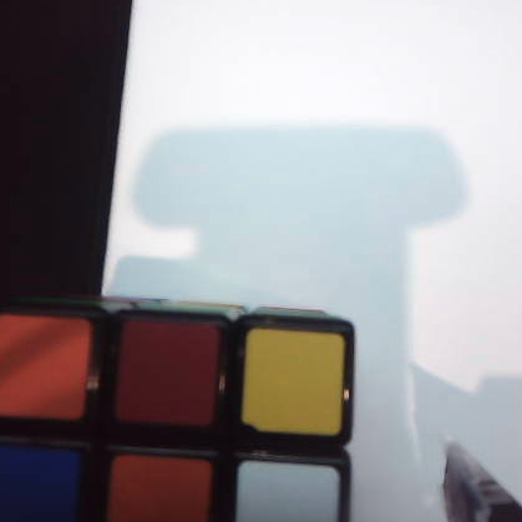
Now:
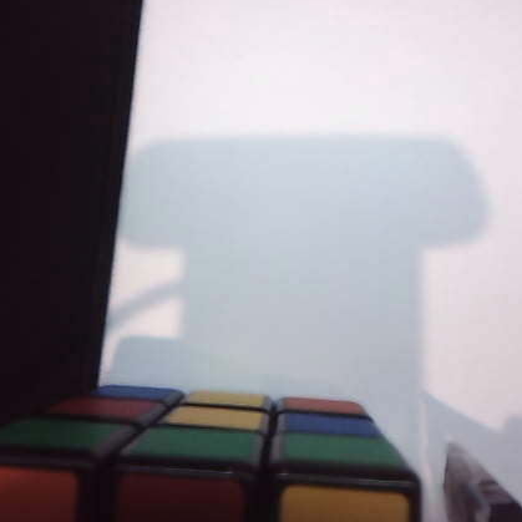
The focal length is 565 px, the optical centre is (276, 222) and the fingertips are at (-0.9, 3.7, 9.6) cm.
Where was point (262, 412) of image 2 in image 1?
[239, 308]
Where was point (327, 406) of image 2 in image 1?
[296, 310]
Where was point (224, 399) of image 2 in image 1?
[209, 301]
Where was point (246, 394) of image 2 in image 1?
[228, 302]
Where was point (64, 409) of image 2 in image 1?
[76, 297]
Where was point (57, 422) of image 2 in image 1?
[71, 300]
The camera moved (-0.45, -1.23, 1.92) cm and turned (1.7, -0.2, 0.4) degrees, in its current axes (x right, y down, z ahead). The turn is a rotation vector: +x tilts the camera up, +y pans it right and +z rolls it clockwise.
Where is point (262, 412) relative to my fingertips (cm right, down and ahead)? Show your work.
In image 1: (239, 308)
Lens distortion: small
With the camera's turn undone = (239, 308) rotated by (-1.7, 0.2, -0.4) degrees = (241, 325)
Parallax in y = 325 - 412 = -87 px
Pixels from centre = 325 - 222 = 103 px
Depth = (focal length × move down - pixels from centre × move ahead) / parallax = (565 × (-1.23) - 103 × 1.92) / (-87) = (-694.95 - 197.76) / (-87) = -892.71 / (-87) = 10.3 cm
Right of the camera = (x - centre x) × depth / focal length = (262 - 276) × 10.3 / 565 = -0.3 cm
Down from the camera = (y - centre y) × depth / focal length = (412 - 222) × 10.3 / 565 = 3.5 cm
Offset = (right, down, depth) - fingertips = (-0.3, 3.5, 10.3) - (-0.9, 3.7, 9.6) = (0.6, -0.2, 0.7) cm
Between the fingers? maybe
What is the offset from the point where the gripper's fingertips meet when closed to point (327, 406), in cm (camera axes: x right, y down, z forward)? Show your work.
In image 1: (296, 310)
Lens distortion: small
With the camera's turn undone = (296, 310) rotated by (-1.7, 0.2, -0.4) degrees = (299, 327)
Parallax in y = 327 - 406 = -79 px
Pixels from centre = 327 - 222 = 105 px
Depth = (focal length × move down - pixels from centre × move ahead) / parallax = (565 × (-1.23) - 105 × 1.92) / (-79) = (-694.95 - 201.6) / (-79) = -896.55 / (-79) = 11.3 cm
Right of the camera = (x - centre x) × depth / focal length = (327 - 276) × 11.3 / 565 = 1.0 cm
Down from the camera = (y - centre y) × depth / focal length = (406 - 222) × 11.3 / 565 = 3.7 cm
Offset = (right, down, depth) - fingertips = (1.0, 3.7, 11.3) - (-0.9, 3.7, 9.6) = (1.9, 0.0, 1.7) cm
Between the fingers? no
